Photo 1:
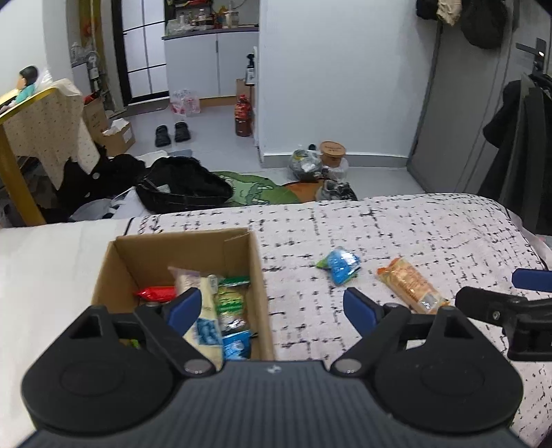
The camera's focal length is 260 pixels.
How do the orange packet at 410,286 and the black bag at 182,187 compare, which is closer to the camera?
the orange packet

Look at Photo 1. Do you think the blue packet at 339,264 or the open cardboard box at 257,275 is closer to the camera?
the open cardboard box

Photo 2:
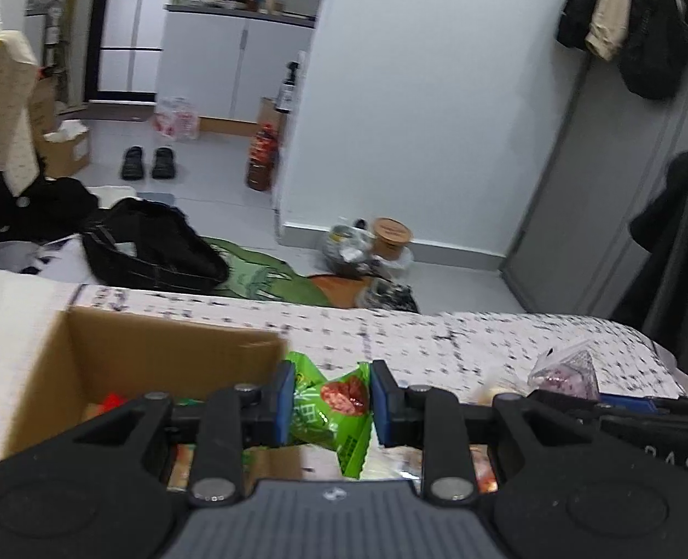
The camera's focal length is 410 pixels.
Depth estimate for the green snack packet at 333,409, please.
5.4 inches

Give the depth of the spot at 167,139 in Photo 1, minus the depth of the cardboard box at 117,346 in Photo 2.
53.3 inches

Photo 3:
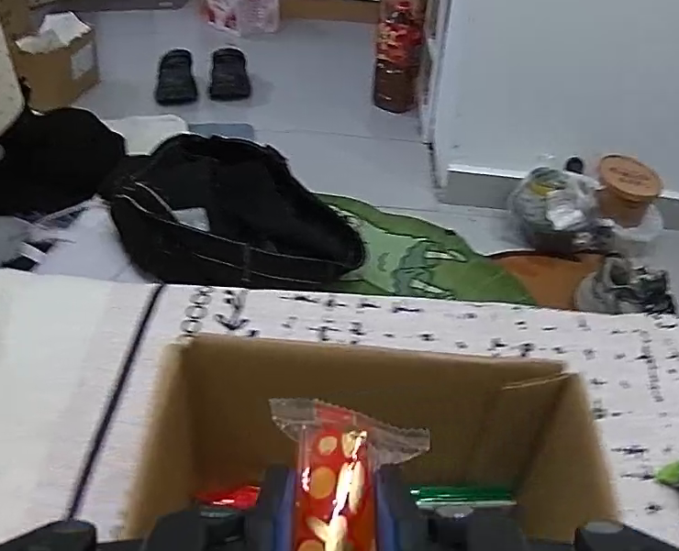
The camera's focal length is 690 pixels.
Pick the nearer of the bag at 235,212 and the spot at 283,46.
the bag at 235,212

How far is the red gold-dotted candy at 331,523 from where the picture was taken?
5.3 inches

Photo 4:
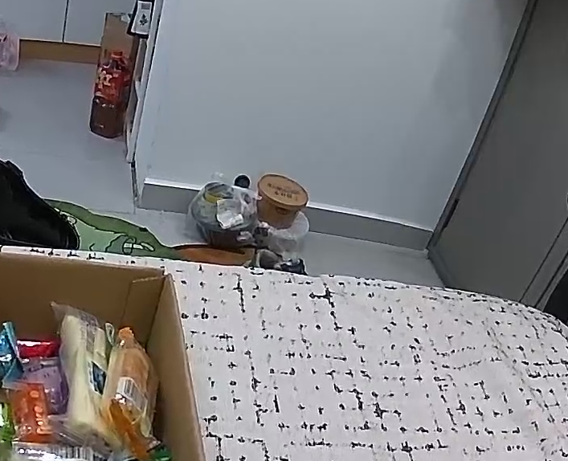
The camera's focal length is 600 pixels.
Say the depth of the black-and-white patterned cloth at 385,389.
22.3 inches

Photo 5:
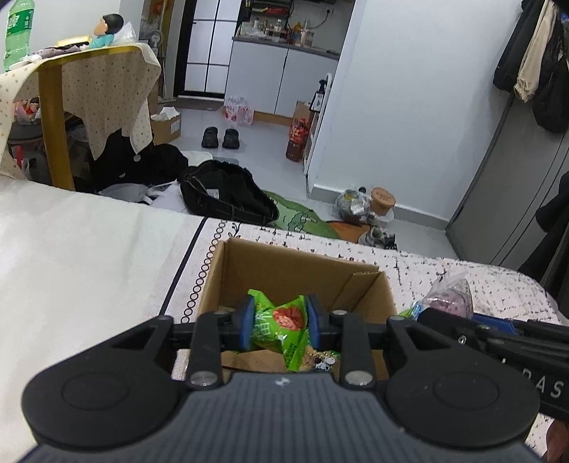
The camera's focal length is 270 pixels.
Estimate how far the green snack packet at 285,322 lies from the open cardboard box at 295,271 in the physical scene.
4.1 inches

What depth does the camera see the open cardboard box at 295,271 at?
9.5 inches

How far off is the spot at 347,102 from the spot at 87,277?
48.9 inches

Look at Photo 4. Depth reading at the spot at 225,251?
59.5 inches

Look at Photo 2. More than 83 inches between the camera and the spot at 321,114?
no

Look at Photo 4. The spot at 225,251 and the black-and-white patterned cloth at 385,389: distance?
38.6 inches

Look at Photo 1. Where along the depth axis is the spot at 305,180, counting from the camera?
49.8 inches

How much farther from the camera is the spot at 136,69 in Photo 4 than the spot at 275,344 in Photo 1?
60.2 inches

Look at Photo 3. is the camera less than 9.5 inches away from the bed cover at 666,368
no

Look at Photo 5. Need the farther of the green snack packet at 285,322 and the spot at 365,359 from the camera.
the green snack packet at 285,322

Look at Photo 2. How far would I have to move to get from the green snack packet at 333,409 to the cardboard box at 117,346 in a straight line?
7.0 inches

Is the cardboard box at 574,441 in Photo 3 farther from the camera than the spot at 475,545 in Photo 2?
yes

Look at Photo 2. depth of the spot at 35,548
1.4 inches

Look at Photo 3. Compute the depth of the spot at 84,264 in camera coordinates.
37.1 inches

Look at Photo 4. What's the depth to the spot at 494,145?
66.0 inches

